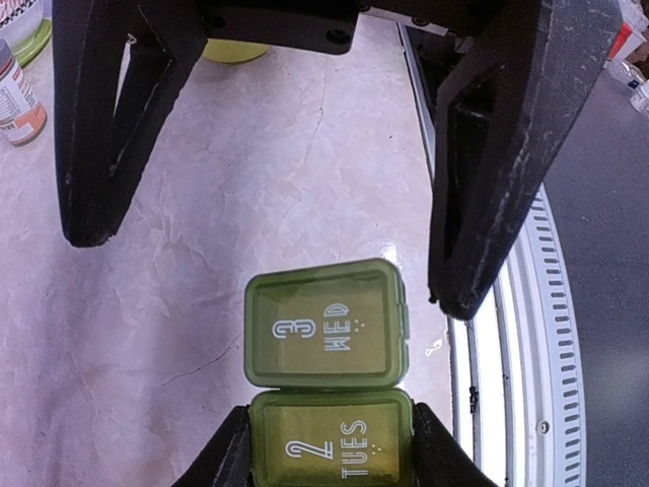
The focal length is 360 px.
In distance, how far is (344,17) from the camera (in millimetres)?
86

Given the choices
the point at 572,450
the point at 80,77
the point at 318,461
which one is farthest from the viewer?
the point at 572,450

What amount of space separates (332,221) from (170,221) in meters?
0.125

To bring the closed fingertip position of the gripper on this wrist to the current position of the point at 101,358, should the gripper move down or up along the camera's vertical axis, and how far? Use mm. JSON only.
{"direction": "down", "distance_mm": 30}

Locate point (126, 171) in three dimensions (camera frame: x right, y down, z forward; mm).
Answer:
(-47, -17, 74)

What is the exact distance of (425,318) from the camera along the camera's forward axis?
25.1 centimetres

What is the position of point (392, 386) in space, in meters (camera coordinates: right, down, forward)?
(0.016, 0.034, 0.081)

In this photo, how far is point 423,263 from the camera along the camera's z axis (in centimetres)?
26.9

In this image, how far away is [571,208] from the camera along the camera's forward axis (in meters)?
0.312

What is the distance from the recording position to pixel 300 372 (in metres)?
0.082

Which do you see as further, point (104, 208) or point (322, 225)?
point (322, 225)

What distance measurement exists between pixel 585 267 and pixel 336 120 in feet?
0.924

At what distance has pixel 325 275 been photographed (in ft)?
0.287

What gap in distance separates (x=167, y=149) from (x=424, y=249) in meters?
0.233

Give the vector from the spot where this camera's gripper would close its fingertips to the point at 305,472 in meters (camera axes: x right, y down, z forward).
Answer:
(-0.006, 0.004, -0.020)

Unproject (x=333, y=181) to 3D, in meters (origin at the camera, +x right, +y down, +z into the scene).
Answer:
(0.006, -0.051, 0.291)

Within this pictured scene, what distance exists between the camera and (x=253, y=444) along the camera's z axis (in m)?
0.079

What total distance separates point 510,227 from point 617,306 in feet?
1.126

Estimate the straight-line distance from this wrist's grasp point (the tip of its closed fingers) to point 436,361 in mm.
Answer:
167

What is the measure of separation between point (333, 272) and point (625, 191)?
0.463 m

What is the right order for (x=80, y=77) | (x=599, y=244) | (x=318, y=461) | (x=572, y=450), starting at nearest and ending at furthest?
(x=80, y=77) < (x=318, y=461) < (x=572, y=450) < (x=599, y=244)

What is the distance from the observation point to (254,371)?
83 millimetres

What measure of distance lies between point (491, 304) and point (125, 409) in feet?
0.922

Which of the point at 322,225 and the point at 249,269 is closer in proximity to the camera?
the point at 249,269

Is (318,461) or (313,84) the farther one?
(313,84)

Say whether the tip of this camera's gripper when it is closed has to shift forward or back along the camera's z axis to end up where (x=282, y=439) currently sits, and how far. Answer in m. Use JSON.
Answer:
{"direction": "back", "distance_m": 0.017}

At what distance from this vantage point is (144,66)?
8.0cm
